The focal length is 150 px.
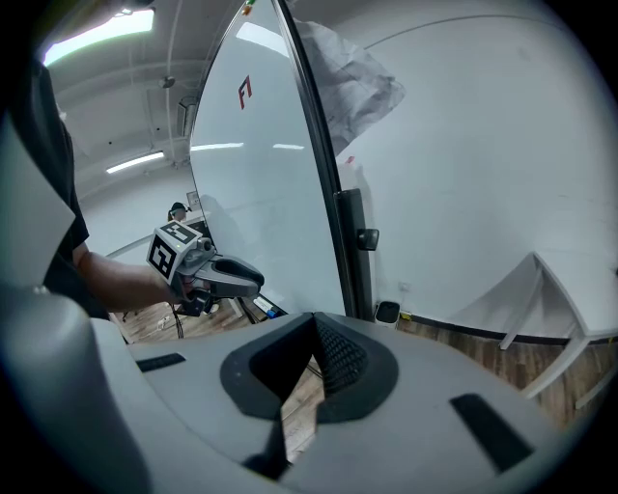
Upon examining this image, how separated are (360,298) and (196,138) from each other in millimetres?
996

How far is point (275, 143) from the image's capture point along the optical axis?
7.66 inches

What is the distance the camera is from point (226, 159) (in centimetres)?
34.6

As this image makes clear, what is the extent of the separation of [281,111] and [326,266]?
0.790 ft

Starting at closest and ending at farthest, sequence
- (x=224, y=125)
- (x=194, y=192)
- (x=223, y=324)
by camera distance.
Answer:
(x=224, y=125) → (x=223, y=324) → (x=194, y=192)

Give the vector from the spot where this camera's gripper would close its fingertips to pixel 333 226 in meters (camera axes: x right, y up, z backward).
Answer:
(0.034, 0.075, -0.073)

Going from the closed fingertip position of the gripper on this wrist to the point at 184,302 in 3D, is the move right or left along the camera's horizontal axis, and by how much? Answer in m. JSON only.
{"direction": "left", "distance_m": 0.222}

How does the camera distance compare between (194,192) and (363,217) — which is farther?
(194,192)

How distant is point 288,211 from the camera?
236mm

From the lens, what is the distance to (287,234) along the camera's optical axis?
0.863 feet

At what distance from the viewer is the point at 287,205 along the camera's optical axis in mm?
233

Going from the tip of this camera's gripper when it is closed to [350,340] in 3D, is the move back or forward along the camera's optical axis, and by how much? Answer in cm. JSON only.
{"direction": "back", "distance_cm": 3.6}

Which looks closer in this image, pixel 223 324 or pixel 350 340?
pixel 350 340

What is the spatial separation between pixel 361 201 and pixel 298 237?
0.122 meters

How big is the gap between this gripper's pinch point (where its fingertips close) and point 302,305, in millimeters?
245

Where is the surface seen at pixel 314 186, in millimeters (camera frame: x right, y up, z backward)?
(4, 74, -181)

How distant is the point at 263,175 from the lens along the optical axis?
0.247m

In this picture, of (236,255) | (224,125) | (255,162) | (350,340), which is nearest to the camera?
(350,340)

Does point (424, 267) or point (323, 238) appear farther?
point (424, 267)

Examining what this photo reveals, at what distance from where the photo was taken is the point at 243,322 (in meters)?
1.504

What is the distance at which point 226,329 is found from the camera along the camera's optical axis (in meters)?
1.439

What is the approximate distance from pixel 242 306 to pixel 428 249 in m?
1.551

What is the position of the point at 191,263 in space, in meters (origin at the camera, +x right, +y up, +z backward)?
(-0.190, -0.032, -0.192)

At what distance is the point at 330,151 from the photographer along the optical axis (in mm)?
148

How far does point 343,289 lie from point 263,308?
0.376 m

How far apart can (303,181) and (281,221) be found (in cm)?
9.5

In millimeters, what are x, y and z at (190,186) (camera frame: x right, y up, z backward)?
(-3770, 1781, -3604)
